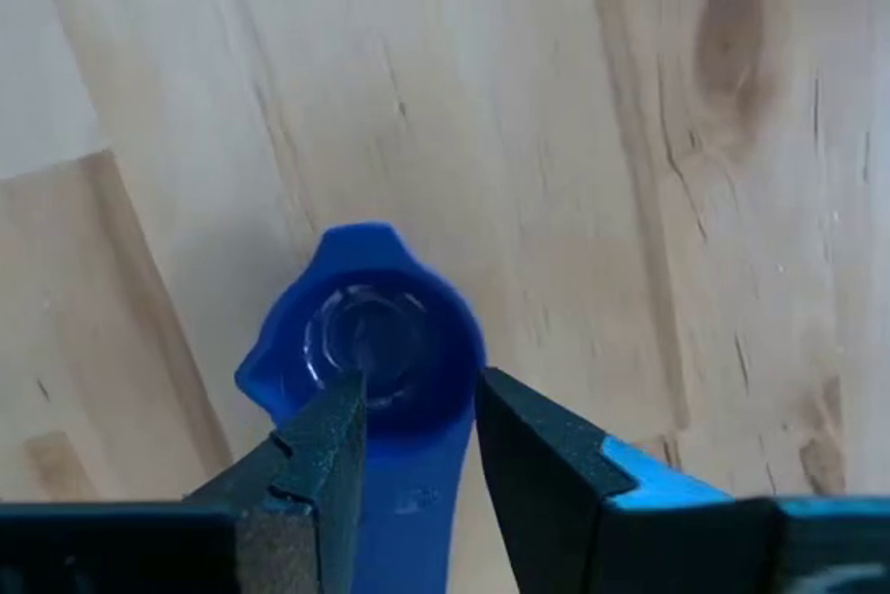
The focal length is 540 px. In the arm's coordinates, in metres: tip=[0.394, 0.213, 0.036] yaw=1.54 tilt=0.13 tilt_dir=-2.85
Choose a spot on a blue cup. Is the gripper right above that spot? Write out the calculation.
Blue cup: pixel (371, 319)
Going straight down, the gripper lands at: (423, 349)
Gap right in the image ~ -0.013 m
Gap up in the image ~ 0.007 m
Image right, in the arm's axes = (cos(yaw), sin(yaw)) = (cos(1.54), sin(1.54)) = (0.031, 1.000)
Image up, in the arm's axes = (-sin(yaw), cos(yaw)) = (-1.000, 0.031)
Move = gap right * image right + gap up * image up = -0.013 * (0.031, 1.000) + 0.007 * (-1.000, 0.031) = (-0.007, -0.013) m
Target = tip + move = (0.394, 0.213) + (-0.007, -0.013) = (0.387, 0.200) m
Distance to move = sqrt((-0.007)**2 + (-0.013)**2) = 0.015 m
Lined up (within 0.02 m)? 0.015 < 0.02, so yes
